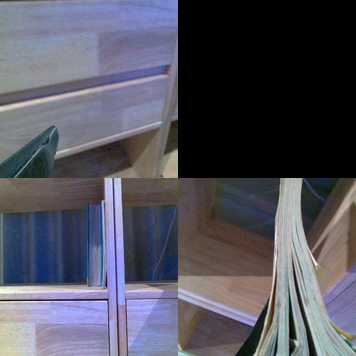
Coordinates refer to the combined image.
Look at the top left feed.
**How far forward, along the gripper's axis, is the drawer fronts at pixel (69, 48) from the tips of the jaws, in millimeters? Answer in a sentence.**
Along where the gripper points, the separation between its tips and the drawer fronts at pixel (69, 48) is 224 millimeters.

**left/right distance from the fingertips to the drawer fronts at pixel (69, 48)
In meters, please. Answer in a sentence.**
Measured sideways from the fingers, the position of the drawer fronts at pixel (69, 48) is 0.084 meters to the left.

